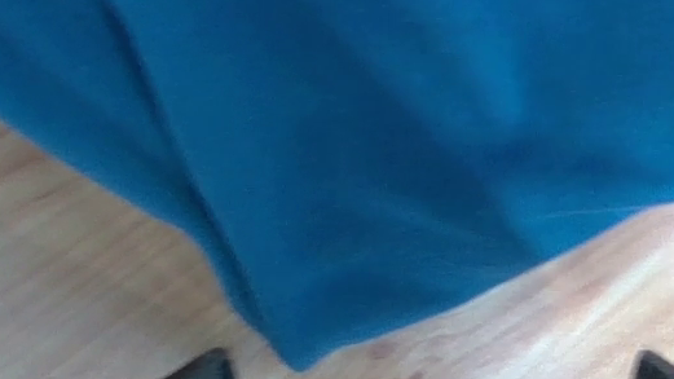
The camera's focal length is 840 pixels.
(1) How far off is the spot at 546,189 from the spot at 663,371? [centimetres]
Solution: Just about 3.4 cm.
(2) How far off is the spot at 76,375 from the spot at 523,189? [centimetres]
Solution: Just about 8.2 cm.
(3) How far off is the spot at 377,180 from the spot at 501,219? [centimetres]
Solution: Just about 2.2 cm.
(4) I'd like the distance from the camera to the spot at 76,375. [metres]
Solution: That's 0.148 m.
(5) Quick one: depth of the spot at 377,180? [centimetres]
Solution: The depth is 12.8 cm.
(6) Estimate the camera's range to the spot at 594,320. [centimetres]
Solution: I'd estimate 16.7 cm.
